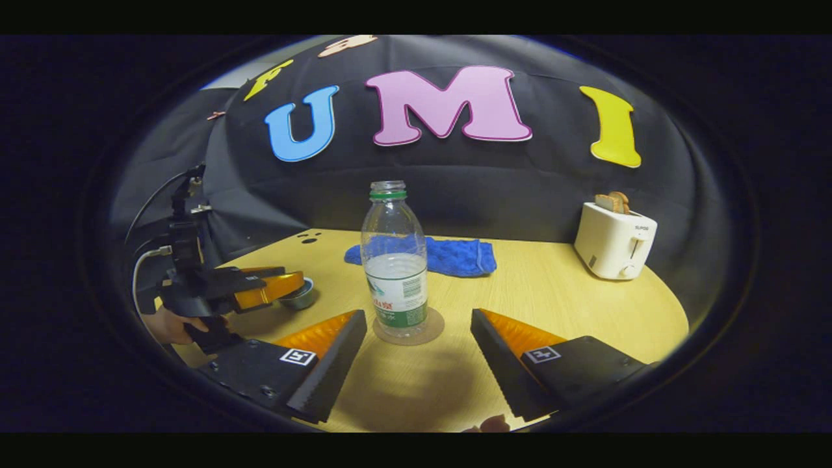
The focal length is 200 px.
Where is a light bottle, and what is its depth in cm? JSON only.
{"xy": [393, 260], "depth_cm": 17.9}
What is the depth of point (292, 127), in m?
0.370
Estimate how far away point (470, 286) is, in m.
0.336
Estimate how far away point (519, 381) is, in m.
0.057
